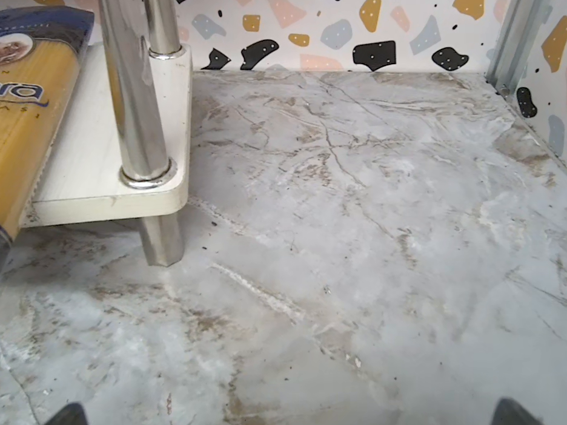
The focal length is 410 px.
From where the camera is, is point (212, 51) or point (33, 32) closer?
point (33, 32)

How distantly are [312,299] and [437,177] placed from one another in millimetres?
164

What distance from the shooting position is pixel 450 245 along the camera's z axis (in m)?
0.286

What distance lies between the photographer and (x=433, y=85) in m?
0.462

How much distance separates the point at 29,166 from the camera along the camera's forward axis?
20.8cm

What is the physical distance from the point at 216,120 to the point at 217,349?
229mm

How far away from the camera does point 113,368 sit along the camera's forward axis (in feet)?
0.717

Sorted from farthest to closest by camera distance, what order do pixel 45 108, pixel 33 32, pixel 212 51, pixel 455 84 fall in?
pixel 212 51
pixel 455 84
pixel 33 32
pixel 45 108

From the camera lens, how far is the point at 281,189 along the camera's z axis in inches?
12.75

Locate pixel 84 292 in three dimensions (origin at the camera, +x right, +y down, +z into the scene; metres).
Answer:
(-0.120, 0.045, 0.251)

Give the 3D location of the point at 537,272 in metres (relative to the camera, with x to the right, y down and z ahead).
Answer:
(0.169, 0.037, 0.271)

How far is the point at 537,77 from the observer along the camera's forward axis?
482 mm

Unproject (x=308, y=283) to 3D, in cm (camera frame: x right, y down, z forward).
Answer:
(1.6, 4.1, 26.0)

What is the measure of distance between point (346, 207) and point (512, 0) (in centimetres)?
36.6

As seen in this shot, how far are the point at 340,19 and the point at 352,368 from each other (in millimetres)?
400

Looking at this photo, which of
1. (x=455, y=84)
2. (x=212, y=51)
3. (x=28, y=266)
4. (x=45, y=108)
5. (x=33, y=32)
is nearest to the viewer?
(x=45, y=108)

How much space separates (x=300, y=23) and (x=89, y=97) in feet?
0.954

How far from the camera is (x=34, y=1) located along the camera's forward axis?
1.519 ft

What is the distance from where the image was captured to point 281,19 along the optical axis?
0.485 m

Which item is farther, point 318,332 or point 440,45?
point 440,45

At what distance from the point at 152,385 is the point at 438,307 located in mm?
167

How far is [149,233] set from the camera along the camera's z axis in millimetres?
248
